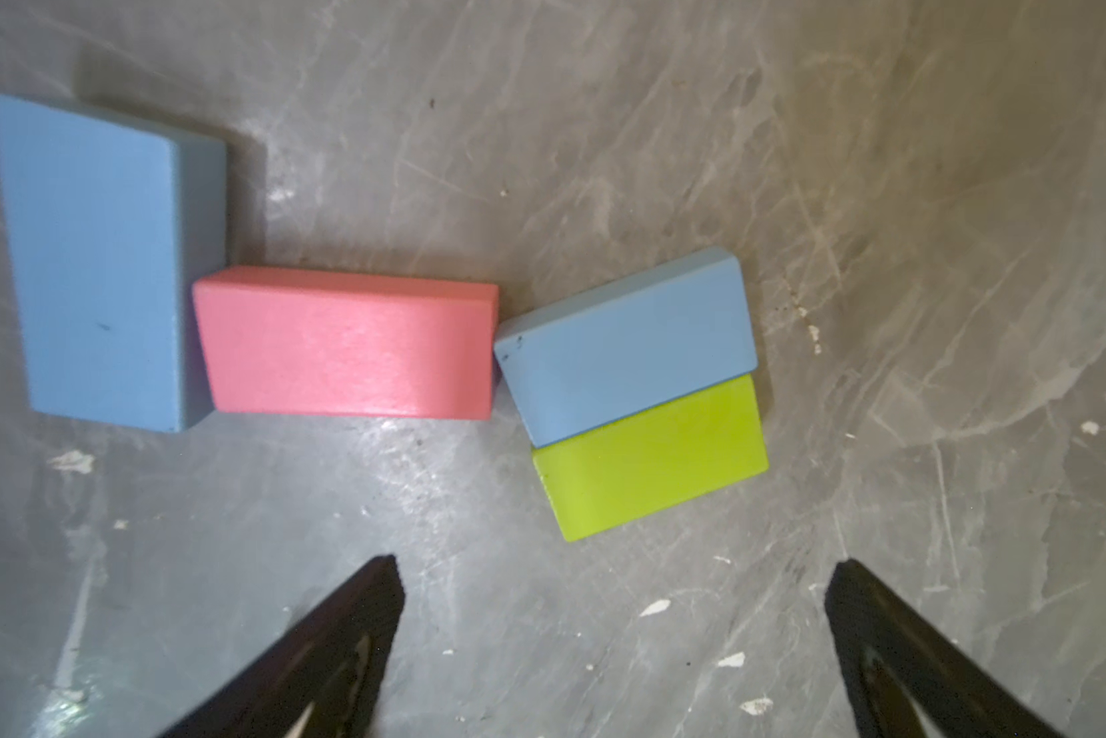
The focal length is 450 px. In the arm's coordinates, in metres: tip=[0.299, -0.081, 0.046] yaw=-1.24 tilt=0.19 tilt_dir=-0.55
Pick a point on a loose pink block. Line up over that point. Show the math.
Loose pink block: at (344, 345)
Where the gripper would land: (590, 493)
Error right in the image ≈ -0.055 m
Error up in the image ≈ 0.043 m
Image right, in the arm's axes = (cos(yaw), sin(yaw)) = (cos(-1.24), sin(-1.24)) = (0.325, -0.946)
Image up, in the arm's axes = (-sin(yaw), cos(yaw)) = (0.946, 0.325)
Move = error right · image right + error up · image up = -0.055 · (0.325, -0.946) + 0.043 · (0.946, 0.325) = (0.023, 0.066) m
Target = tip + move = (0.299, -0.081) + (0.023, 0.066) = (0.322, -0.015) m
Distance to move = √(0.023² + 0.066²) = 0.070 m
Lined up to begin with (within 0.02 m)? 0.070 ≥ 0.02, so no
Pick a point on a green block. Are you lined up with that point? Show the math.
Green block: at (656, 470)
Where the gripper would land: (590, 493)
Error right in the image ≈ 0.018 m
Error up in the image ≈ 0.006 m
Image right, in the arm's axes = (cos(yaw), sin(yaw)) = (cos(-1.24), sin(-1.24)) = (0.325, -0.946)
Image up, in the arm's axes = (-sin(yaw), cos(yaw)) = (0.946, 0.325)
Move = error right · image right + error up · image up = 0.018 · (0.325, -0.946) + 0.006 · (0.946, 0.325) = (0.012, -0.015) m
Target = tip + move = (0.299, -0.081) + (0.012, -0.015) = (0.311, -0.096) m
Distance to move = √(0.012² + (-0.015)²) = 0.019 m
Lined up (within 0.02 m)? 0.019 < 0.02, so yes
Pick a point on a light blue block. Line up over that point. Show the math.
Light blue block: at (628, 345)
Where the gripper would land: (590, 493)
Error right in the image ≈ 0.010 m
Error up in the image ≈ 0.040 m
Image right, in the arm's axes = (cos(yaw), sin(yaw)) = (cos(-1.24), sin(-1.24)) = (0.325, -0.946)
Image up, in the arm's axes = (-sin(yaw), cos(yaw)) = (0.946, 0.325)
Move = error right · image right + error up · image up = 0.010 · (0.325, -0.946) + 0.040 · (0.946, 0.325) = (0.041, 0.004) m
Target = tip + move = (0.299, -0.081) + (0.041, 0.004) = (0.340, -0.077) m
Distance to move = √(0.041² + 0.004²) = 0.041 m
Lined up to begin with (within 0.02 m)? 0.041 ≥ 0.02, so no
